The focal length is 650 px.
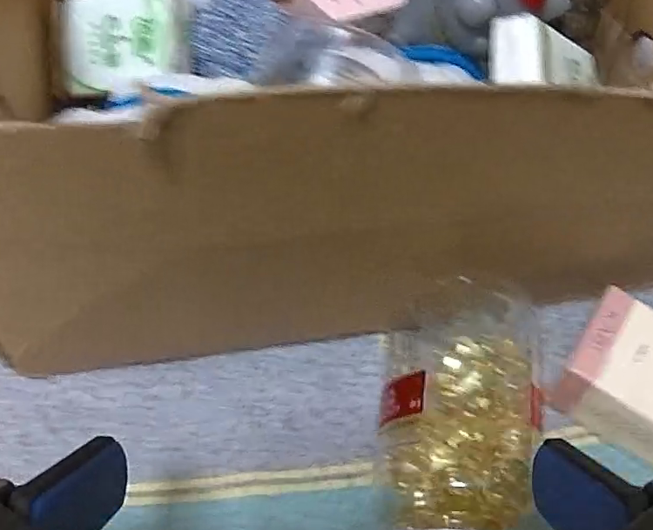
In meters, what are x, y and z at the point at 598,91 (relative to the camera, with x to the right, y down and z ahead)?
(0.060, -0.039, 0.132)

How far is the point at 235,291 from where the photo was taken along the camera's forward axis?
0.568ft

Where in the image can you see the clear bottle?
(459, 446)

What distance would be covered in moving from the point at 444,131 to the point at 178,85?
125 mm

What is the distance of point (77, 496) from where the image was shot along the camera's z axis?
11.3cm

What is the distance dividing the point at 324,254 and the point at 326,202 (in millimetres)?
21

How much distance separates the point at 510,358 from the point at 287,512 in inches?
3.02

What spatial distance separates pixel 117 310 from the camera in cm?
17.1

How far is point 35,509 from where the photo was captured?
0.317 feet

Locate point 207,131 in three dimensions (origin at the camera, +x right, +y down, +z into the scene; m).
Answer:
(-0.023, -0.026, 0.124)

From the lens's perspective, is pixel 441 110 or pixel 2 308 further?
pixel 2 308

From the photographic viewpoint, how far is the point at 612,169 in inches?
6.15

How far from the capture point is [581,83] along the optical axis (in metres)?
0.24

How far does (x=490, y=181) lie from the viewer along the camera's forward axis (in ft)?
0.50

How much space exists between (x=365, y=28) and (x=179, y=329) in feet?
0.58

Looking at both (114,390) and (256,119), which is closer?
(256,119)

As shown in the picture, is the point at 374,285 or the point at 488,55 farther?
the point at 488,55

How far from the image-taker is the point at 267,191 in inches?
5.56
